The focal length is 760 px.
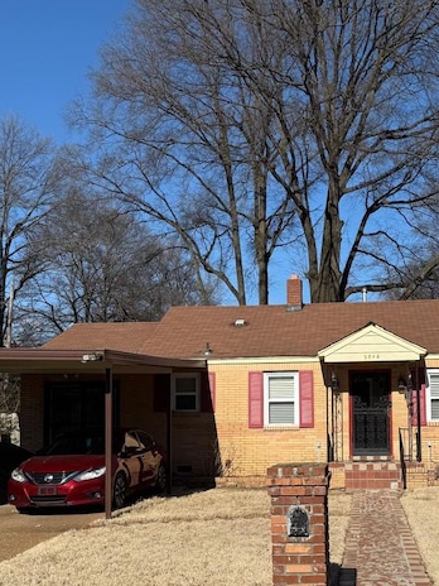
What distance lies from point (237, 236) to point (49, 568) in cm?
2658

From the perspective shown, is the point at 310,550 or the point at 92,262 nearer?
the point at 310,550

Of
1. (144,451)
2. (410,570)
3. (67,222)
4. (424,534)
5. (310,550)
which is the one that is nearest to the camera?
(310,550)

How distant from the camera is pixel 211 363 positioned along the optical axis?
1888 cm

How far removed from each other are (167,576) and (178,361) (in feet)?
31.0

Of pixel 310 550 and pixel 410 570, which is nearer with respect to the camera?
pixel 310 550

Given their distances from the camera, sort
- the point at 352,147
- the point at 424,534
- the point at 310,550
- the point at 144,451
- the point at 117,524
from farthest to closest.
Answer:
the point at 352,147
the point at 144,451
the point at 117,524
the point at 424,534
the point at 310,550

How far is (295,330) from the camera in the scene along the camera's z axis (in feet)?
66.0

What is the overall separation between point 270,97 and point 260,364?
1312 centimetres

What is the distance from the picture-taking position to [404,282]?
101 ft

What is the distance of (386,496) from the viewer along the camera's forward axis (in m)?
13.9

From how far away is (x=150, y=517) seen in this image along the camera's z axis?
12.2 meters

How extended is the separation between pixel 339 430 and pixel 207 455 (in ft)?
10.9

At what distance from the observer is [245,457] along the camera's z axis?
1815 cm

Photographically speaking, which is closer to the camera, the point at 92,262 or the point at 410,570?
the point at 410,570

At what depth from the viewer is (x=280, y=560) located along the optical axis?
18.0ft

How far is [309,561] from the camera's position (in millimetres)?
5424

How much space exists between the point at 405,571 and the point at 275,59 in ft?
77.0

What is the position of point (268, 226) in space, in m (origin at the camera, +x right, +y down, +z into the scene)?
(2.17, -2.88, 33.93)

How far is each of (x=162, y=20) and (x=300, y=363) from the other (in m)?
15.5

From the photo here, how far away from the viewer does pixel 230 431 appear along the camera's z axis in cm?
1842

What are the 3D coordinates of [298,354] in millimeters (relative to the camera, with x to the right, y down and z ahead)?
(1915, 1488, 18293)

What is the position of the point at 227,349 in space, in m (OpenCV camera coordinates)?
(0.21, 1.44, 19.31)
